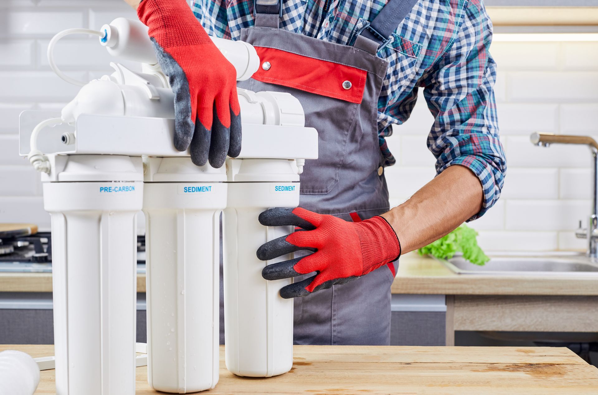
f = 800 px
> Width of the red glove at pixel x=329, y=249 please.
around 0.101 meters
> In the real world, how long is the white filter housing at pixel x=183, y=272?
around 0.288 meters
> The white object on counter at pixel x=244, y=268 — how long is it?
around 0.283 meters
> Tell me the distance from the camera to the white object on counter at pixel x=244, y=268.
around 1.044 meters
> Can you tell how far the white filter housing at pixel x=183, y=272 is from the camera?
around 0.976 meters
